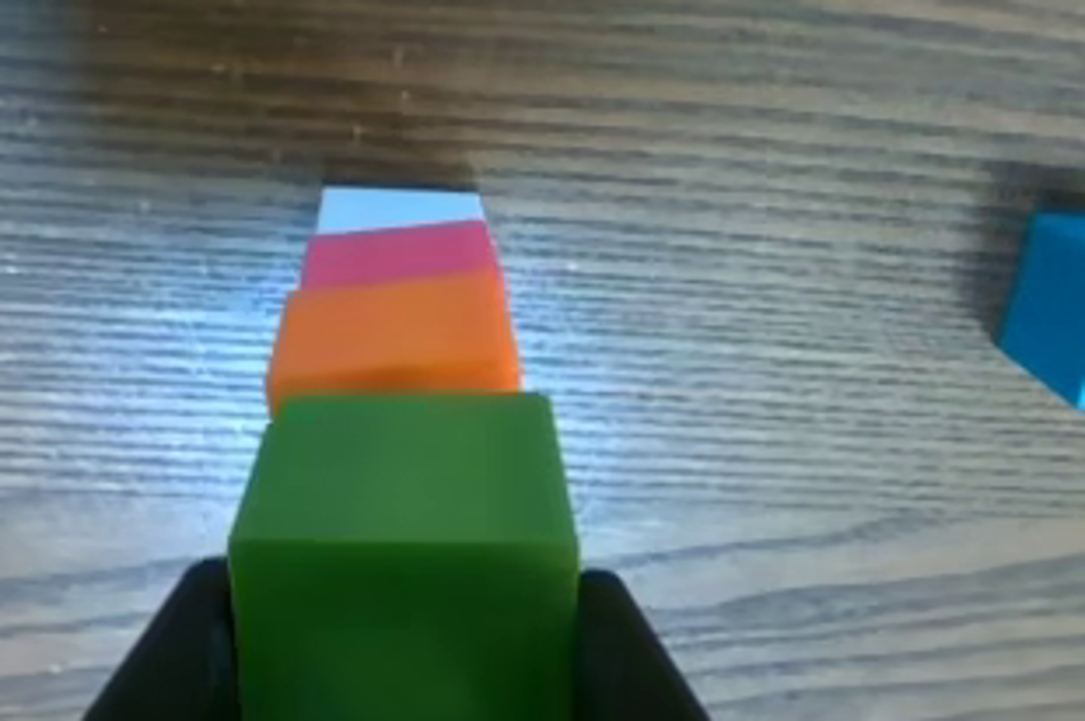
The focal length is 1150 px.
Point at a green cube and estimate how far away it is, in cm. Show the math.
Location: (407, 561)
Opposite edges: (236, 603), (575, 603)
Size in the image = 575 - 236 = 339 px
Physical size: about 2.5 cm
Distance = focal length * physical size / size in the image = 1150 * 2.5 / 339 = 8.5 cm
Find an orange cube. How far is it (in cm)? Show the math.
Location: (393, 337)
Opposite edges: (274, 353), (510, 329)
Size in the image = sqrt((510 - 274)^2 + (353 - 329)^2) = 237 px
Physical size: about 2.5 cm
Distance = focal length * physical size / size in the image = 1150 * 2.5 / 237 = 12.1 cm
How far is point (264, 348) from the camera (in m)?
0.196
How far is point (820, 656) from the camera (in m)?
0.222
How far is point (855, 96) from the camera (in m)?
0.186
